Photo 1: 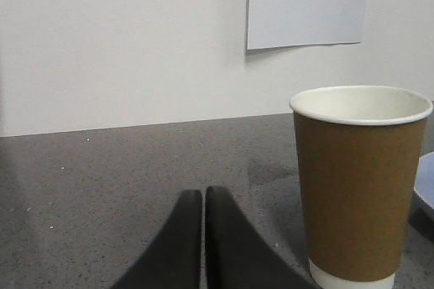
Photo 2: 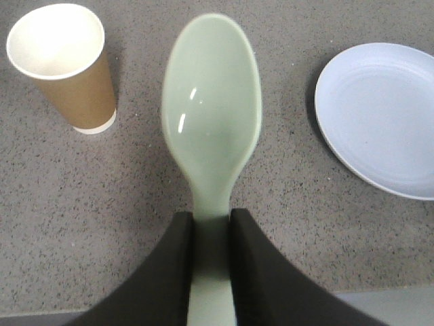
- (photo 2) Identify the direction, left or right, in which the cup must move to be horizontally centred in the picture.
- Right.
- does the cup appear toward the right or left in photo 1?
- Right.
